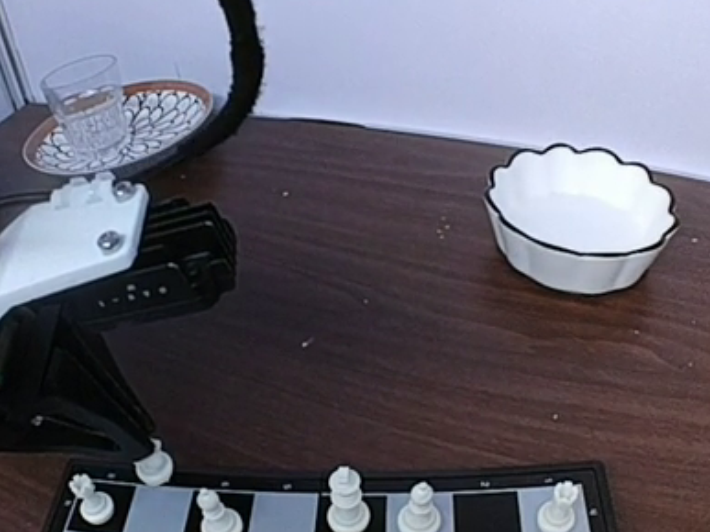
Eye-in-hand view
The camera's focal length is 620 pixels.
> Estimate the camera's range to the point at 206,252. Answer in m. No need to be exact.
0.18
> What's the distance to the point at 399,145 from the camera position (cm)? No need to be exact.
58
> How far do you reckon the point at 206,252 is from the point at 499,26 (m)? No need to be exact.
0.45
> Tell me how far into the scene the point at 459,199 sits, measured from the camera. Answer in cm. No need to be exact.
50
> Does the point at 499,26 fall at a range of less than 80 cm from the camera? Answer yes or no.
Yes
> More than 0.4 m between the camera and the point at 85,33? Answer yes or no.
Yes
